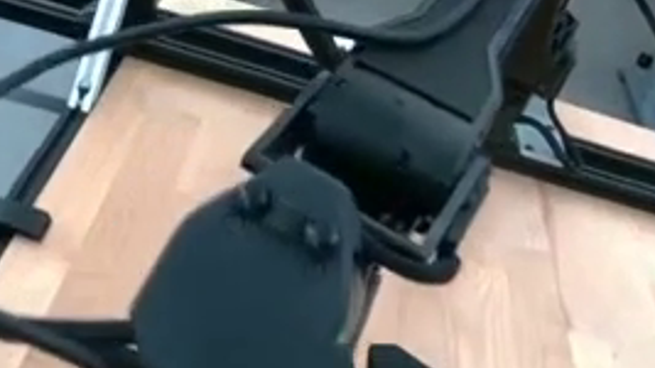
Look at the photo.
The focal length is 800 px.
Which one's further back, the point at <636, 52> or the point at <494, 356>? The point at <636, 52> is farther.
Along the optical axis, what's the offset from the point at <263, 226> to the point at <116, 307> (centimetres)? Around 27.3 cm deeper.
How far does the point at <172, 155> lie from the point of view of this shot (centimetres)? I'd say 64.9 cm.
